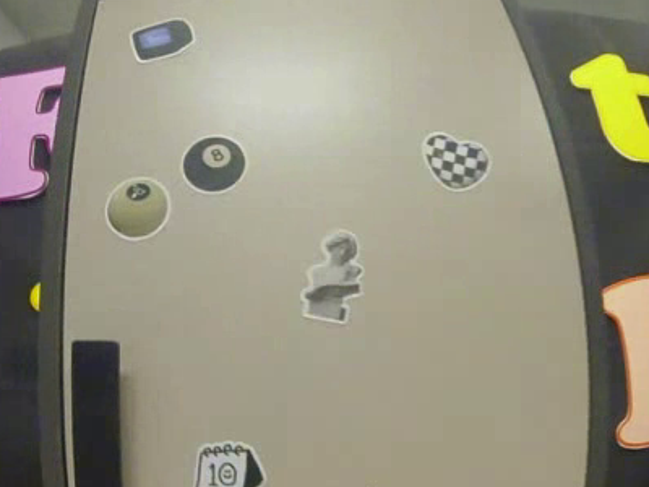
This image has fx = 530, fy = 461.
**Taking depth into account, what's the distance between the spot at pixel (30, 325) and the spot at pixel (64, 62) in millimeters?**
541

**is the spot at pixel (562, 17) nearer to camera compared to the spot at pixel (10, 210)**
nope

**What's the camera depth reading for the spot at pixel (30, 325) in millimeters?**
687

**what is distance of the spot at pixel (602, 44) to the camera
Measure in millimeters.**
893

